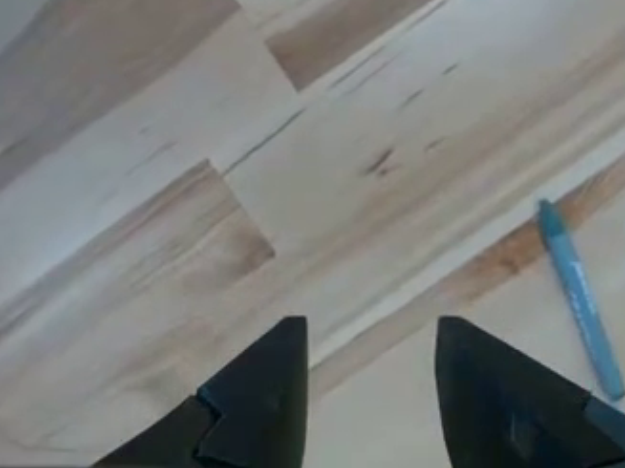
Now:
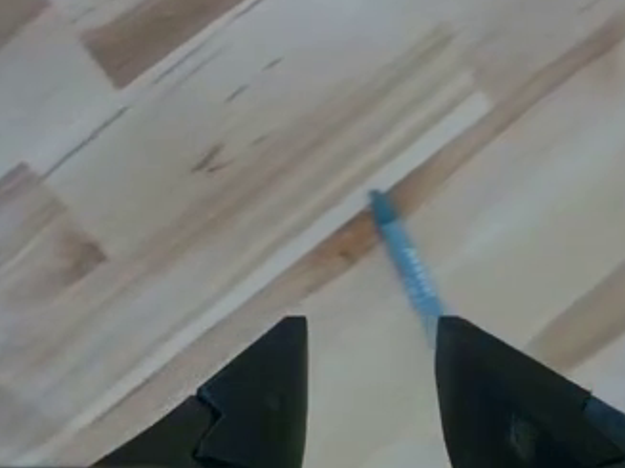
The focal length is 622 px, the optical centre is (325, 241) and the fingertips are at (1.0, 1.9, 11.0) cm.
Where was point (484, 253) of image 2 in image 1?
out of view
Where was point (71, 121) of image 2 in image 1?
[252, 121]
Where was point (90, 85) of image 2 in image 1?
[272, 86]
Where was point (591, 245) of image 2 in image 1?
out of view
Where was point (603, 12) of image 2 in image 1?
out of view
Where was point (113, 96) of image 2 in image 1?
[293, 98]
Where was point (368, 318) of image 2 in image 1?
[526, 330]
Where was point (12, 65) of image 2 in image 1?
[201, 67]
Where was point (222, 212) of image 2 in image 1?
[389, 216]
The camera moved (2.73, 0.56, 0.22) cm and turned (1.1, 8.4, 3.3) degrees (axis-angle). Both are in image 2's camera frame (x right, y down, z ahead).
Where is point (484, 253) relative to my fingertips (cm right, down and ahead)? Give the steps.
Match in image 1: out of view, so can't triangulate
Depth by eye ≈ 26.0 cm
Right of the camera = (x - centre x) × depth / focal length = (484 - 325) × 26.0 / 622 = 6.6 cm
Down from the camera = (y - centre y) × depth / focal length = (253 - 241) × 26.0 / 622 = 0.5 cm
Offset = (right, down, depth) - fingertips = (6.6, 0.5, 26.0) - (1.0, 1.9, 11.0) = (5.6, -1.4, 15.0) cm
Between the fingers? no
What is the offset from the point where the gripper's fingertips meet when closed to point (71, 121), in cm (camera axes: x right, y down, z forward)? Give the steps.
Match in image 1: (252, 121)
Lens distortion: small
Corrected for the turn = (252, 121) rotated by (-1.1, -8.4, -3.3) degrees = (151, 137)
Disparity in x = 151 - 71 = 80 px
Pixels from centre = 151 - 325 = -174 px
Depth = (focal length × move right - pixels from centre × move ahead) / disparity = (622 × 2.73 - (-174) × 0.22) / 80 = (1698.06 - (-38.28)) / 80 = 1736.34 / 80 = 21.7 cm
Right of the camera = (x - centre x) × depth / focal length = (71 - 325) × 21.7 / 622 = -8.9 cm
Down from the camera = (y - centre y) × depth / focal length = (121 - 241) × 21.7 / 622 = -4.2 cm
Offset = (right, down, depth) - fingertips = (-8.9, -4.2, 21.7) - (1.0, 1.9, 11.0) = (-9.9, -6.1, 10.7) cm
Between the fingers? no
